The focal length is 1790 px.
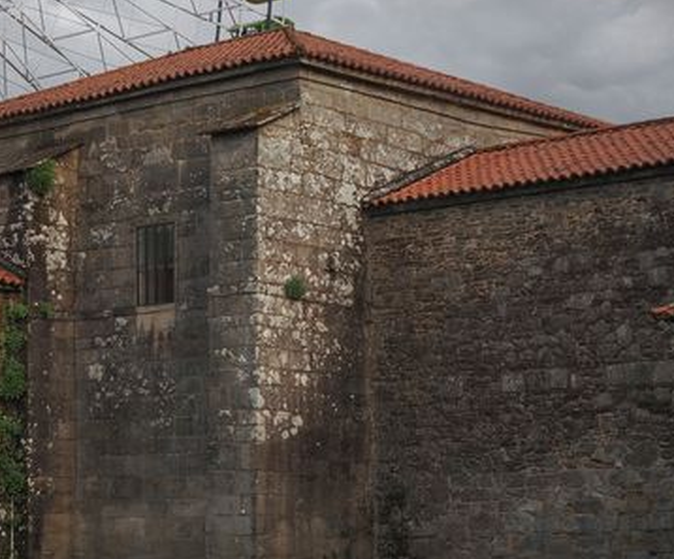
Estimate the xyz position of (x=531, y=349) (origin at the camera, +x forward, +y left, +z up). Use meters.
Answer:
(23.97, -2.58, -0.92)

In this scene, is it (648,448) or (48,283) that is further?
(48,283)

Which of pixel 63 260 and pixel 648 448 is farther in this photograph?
pixel 63 260

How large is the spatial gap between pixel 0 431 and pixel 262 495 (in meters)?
4.82

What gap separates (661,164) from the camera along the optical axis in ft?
75.8

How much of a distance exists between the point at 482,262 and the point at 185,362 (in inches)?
175

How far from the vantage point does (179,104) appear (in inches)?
1039

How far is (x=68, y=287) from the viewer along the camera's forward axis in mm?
27060

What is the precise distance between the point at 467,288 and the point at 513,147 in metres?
2.97

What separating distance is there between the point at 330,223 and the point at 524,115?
510 cm

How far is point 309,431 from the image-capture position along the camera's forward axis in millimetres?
24811

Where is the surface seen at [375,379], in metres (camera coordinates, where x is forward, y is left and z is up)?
(25.63, -0.55, -1.42)

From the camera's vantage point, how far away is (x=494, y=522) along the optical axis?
24.0 m

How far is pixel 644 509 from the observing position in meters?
22.8

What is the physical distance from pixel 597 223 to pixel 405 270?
3103mm

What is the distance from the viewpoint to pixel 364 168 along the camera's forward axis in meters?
26.2

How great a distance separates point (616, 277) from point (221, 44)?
8.78 metres

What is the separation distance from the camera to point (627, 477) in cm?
2295

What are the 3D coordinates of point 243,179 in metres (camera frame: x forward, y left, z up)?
(24.73, 1.29, 1.38)

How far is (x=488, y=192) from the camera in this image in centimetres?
2460
